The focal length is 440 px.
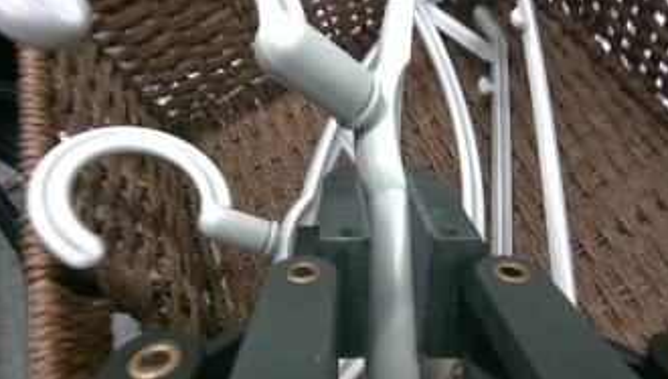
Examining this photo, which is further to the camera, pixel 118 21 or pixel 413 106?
pixel 413 106

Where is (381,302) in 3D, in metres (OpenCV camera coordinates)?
(0.009, 0.021, 0.082)

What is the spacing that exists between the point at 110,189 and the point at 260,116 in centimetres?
11.9

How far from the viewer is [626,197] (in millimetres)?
206

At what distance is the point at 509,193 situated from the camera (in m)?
0.22

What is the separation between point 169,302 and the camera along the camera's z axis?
0.18 m

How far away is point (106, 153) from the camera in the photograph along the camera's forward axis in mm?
156

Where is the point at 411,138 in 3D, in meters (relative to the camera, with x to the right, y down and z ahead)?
(0.044, -0.029, 0.248)

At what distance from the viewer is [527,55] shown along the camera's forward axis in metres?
0.25

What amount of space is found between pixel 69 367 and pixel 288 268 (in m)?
0.09

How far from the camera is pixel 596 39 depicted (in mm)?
239

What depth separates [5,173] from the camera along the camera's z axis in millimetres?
1269

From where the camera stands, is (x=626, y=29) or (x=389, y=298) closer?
(x=389, y=298)

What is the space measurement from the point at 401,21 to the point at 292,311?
0.309ft

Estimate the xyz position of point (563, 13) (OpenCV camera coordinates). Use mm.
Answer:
(137, -105, 254)

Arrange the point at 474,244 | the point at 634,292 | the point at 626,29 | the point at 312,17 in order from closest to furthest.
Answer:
the point at 474,244 → the point at 634,292 → the point at 626,29 → the point at 312,17

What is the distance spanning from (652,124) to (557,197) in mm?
65

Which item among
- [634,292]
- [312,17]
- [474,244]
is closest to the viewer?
[474,244]

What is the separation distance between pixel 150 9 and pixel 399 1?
0.15 metres

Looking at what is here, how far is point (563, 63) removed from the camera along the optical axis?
245mm

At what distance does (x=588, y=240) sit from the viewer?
0.20 m

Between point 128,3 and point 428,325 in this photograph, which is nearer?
point 428,325

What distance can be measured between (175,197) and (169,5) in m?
0.10
